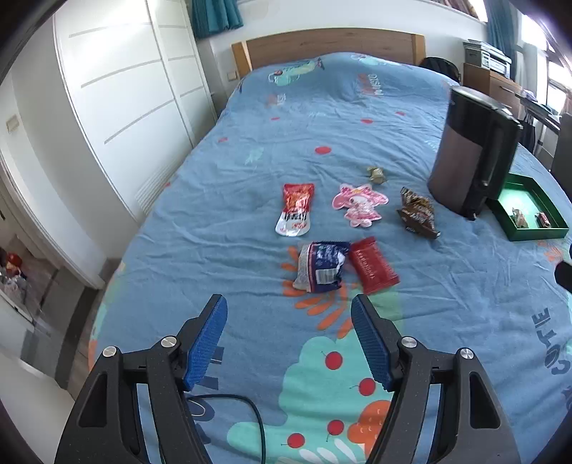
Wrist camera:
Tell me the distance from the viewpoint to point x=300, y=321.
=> 27.0 centimeters
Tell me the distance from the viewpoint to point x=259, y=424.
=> 19.0 centimeters
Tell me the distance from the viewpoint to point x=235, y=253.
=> 36.9 centimeters
